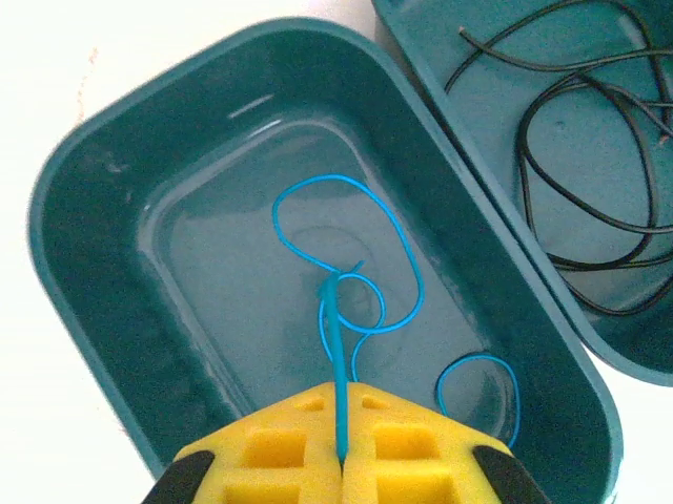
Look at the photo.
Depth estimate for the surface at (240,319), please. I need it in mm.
Approx. 218mm.
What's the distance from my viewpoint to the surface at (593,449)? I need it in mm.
Approx. 166mm.
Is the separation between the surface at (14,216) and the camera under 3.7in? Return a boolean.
False
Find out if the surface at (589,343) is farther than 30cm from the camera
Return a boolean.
False
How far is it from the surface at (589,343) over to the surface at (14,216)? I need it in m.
Approx. 0.286m.
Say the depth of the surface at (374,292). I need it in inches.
Approx. 8.7in.
